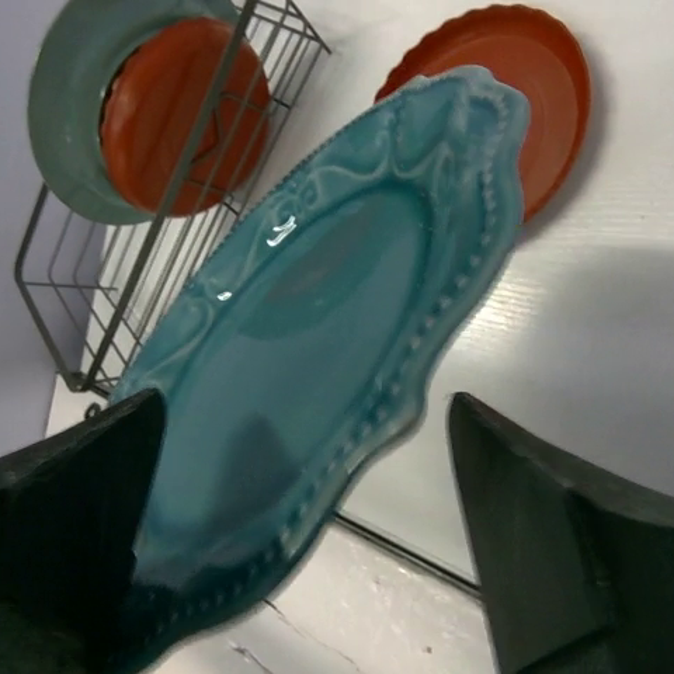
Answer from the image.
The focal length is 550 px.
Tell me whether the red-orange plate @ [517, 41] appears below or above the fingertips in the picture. above
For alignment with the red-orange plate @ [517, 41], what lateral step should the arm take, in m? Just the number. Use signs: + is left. -0.134
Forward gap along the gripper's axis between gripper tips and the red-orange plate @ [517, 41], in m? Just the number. 0.311
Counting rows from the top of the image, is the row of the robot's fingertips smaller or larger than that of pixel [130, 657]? smaller
